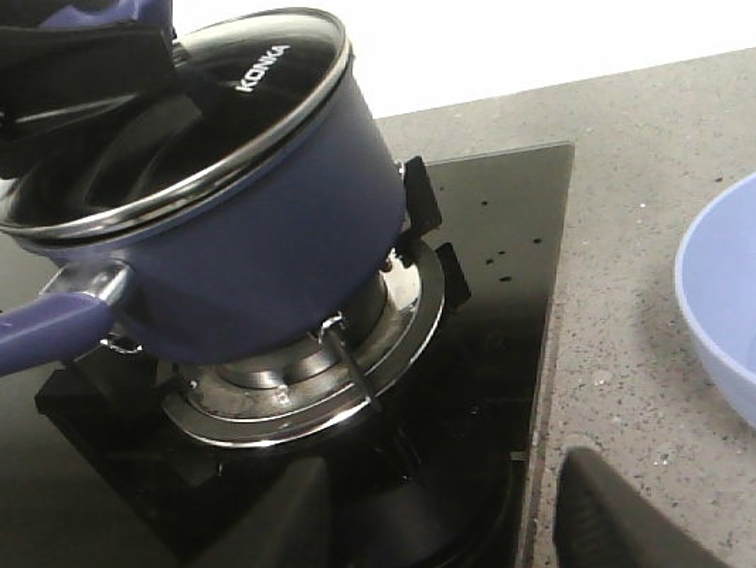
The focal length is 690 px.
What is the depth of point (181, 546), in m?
0.328
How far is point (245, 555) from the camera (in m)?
0.081
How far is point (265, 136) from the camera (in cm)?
26.3
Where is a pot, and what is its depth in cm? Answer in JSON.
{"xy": [210, 187], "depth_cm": 25.7}
